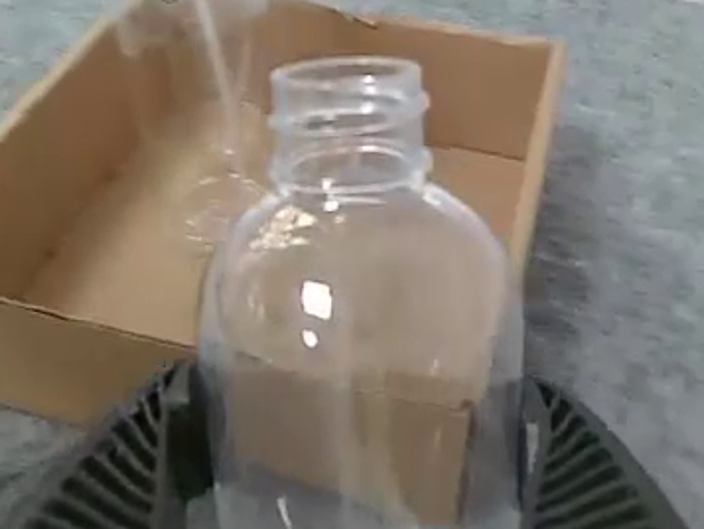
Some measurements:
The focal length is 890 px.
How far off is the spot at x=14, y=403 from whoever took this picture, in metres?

Approximately 0.280 m

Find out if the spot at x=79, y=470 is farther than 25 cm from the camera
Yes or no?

No

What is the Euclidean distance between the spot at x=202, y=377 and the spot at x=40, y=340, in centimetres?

Approximately 14.1 cm

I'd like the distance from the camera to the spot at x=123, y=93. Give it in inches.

Approximately 14.1 in

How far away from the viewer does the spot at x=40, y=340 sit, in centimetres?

Approximately 25.2 cm

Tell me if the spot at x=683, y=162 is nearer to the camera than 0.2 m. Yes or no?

No

